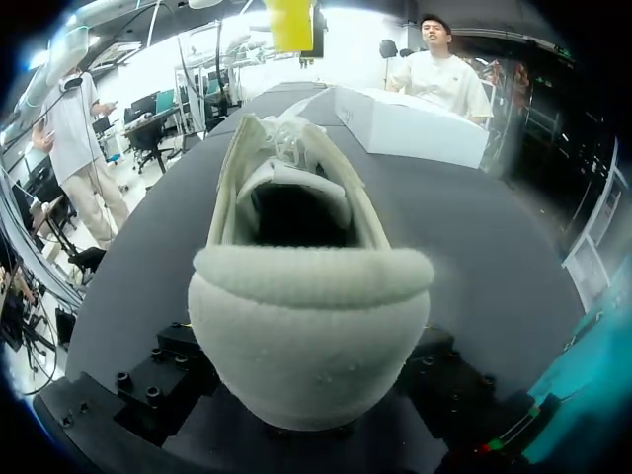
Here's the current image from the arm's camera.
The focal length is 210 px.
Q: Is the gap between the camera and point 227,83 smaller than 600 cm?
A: yes
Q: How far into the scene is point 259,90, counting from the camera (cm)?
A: 288.2 cm from the camera.
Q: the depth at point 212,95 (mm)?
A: It's roughly 2446 mm from the lens.
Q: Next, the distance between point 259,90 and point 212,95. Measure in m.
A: Around 0.846 m, point to point.
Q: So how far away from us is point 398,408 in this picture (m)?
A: 0.089 m or so.
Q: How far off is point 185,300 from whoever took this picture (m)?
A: 0.145 m, roughly.
